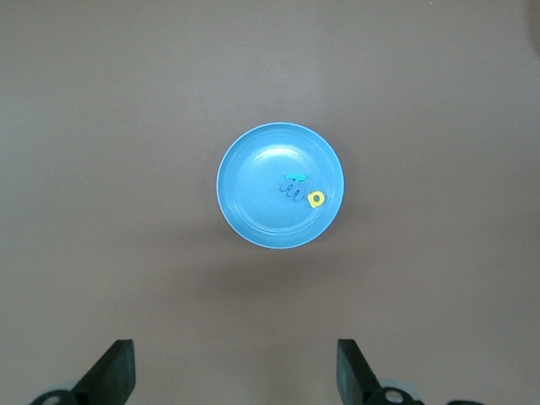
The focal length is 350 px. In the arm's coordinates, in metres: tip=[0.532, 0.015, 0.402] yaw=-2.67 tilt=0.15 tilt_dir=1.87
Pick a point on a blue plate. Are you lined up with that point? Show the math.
Blue plate: at (259, 191)
Going straight down, the gripper lands at: (258, 198)
Error right in the image: about 0.002 m
Error up in the image: about 0.011 m
Image right, in the arm's axes = (cos(yaw), sin(yaw)) = (cos(-2.67), sin(-2.67)) = (-0.891, -0.454)
Image up, in the arm's axes = (-sin(yaw), cos(yaw)) = (0.454, -0.891)
Move = error right * image right + error up * image up = 0.002 * (-0.891, -0.454) + 0.011 * (0.454, -0.891) = (0.003, -0.011) m
Target = tip + move = (0.532, 0.015) + (0.003, -0.011) = (0.535, 0.004) m
Length of the move = sqrt(0.003^2 + (-0.011)^2) = 0.011 m
Lined up (within 0.02 m)? 0.011 < 0.02, so yes
